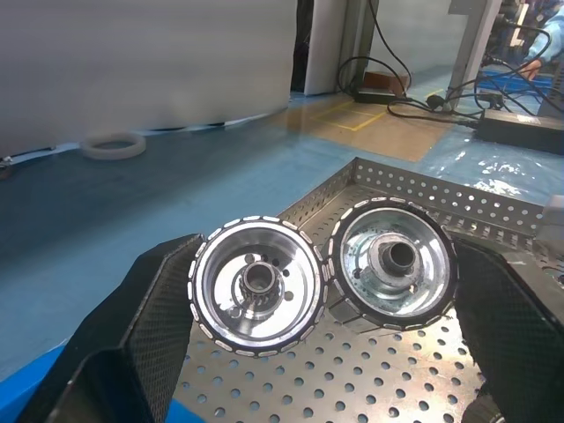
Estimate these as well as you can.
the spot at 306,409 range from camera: 7.9 inches
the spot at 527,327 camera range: 2.6 inches
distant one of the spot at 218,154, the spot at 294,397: The spot at 218,154
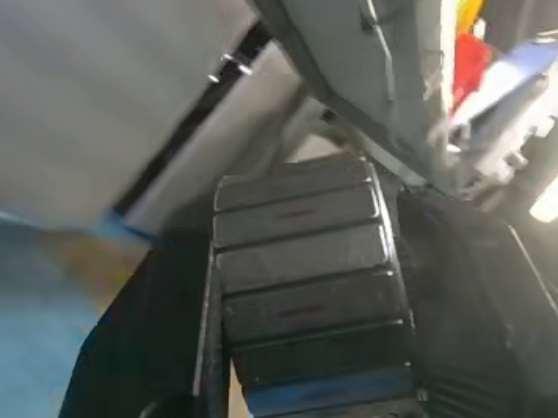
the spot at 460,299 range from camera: 2.9 inches
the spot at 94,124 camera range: 31.0 inches
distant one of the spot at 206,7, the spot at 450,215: The spot at 206,7
